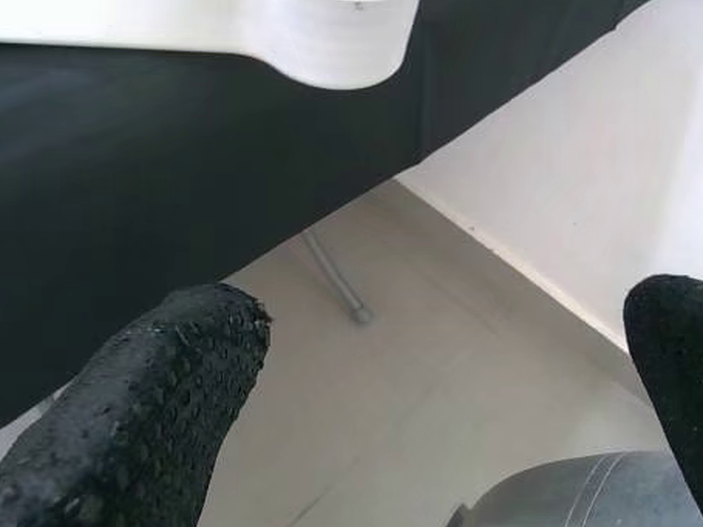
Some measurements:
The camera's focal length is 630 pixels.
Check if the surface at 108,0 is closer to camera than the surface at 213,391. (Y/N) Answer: N
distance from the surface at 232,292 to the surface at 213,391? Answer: Approximately 1.9 cm
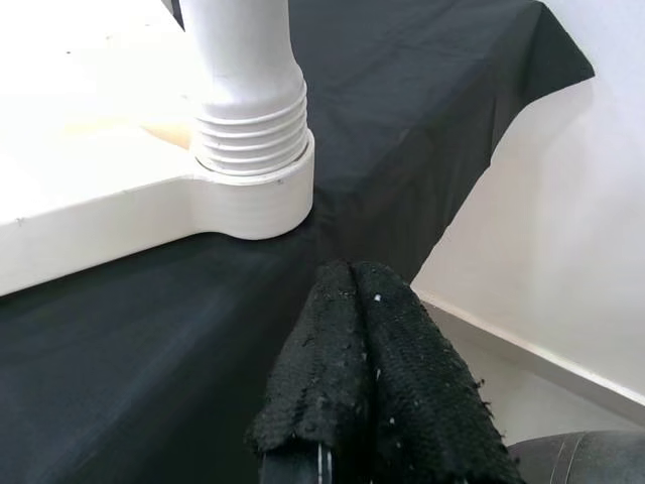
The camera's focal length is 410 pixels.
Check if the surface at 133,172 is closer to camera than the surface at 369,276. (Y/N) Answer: N
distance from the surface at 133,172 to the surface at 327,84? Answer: Approximately 19.9 cm
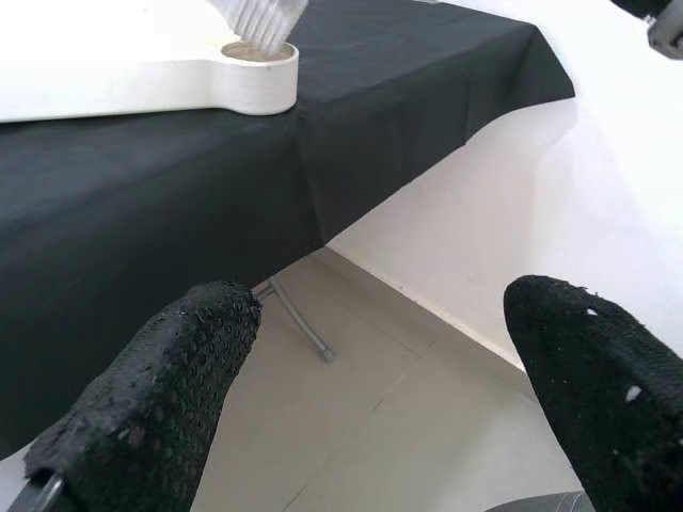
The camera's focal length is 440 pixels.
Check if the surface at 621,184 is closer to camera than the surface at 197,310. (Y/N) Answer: N
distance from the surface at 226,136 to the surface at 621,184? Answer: Approximately 62.9 cm
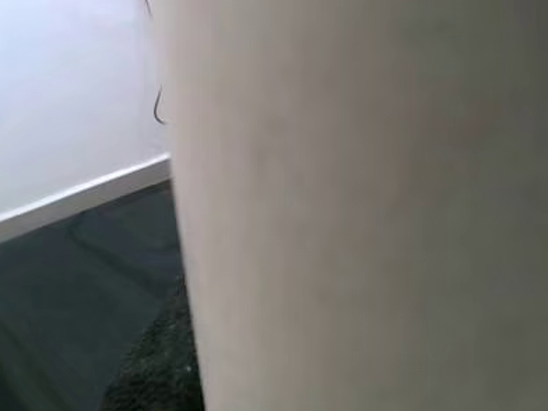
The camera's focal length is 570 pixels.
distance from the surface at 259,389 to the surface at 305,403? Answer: Approximately 0.6 cm
